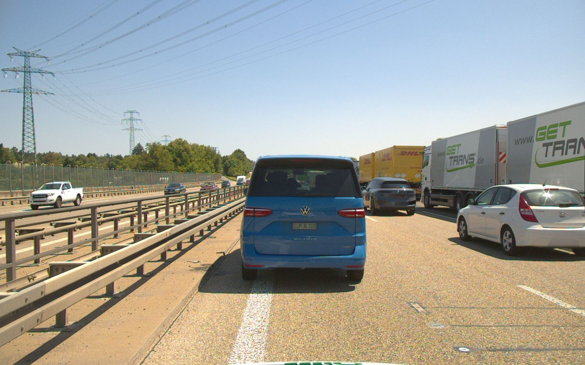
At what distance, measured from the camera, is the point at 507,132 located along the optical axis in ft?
59.2

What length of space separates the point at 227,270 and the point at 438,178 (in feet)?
64.7

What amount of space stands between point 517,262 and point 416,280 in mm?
3150

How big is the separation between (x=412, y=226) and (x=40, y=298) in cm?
1489

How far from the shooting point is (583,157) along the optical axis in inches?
536

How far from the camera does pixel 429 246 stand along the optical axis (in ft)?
38.4

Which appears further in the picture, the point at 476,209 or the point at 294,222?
the point at 476,209

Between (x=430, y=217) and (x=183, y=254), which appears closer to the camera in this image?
(x=183, y=254)

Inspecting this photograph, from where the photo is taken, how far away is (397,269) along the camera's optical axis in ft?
28.2

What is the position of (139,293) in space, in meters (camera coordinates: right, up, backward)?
(-2.02, -1.39, -6.28)

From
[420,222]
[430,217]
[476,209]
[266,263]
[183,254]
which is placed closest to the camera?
[266,263]

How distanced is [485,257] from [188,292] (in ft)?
21.3

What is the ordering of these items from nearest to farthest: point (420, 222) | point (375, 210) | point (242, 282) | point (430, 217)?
point (242, 282)
point (420, 222)
point (430, 217)
point (375, 210)

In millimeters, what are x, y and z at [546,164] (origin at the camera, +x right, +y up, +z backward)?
(7828, 443, -15471)

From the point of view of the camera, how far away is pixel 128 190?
7066 centimetres

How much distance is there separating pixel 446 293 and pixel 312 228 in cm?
205

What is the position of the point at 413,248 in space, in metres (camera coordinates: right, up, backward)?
(2.71, -1.53, -11.47)

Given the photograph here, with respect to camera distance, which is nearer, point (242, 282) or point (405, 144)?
point (242, 282)

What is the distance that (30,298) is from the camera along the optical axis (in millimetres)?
3327

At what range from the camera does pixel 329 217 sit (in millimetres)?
6882

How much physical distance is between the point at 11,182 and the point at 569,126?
43220 mm

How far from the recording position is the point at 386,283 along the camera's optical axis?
7.39 m

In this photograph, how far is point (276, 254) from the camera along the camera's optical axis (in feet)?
22.5
